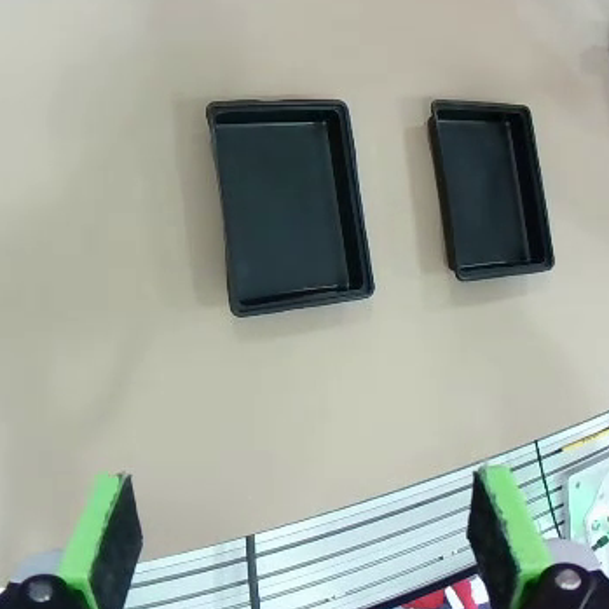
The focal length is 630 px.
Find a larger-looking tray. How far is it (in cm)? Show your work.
Location: (285, 208)
Edges: (274, 101), (303, 308)
Apparent size = √((303 - 274)² + (308 - 101)²) = 209 px
True size ≈ 19.1 cm
Depth = focal length · true size / apparent size = 630 · 19.1 / 209 = 57.6 cm
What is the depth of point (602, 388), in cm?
73.1
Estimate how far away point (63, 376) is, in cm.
50.6
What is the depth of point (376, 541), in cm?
76.5
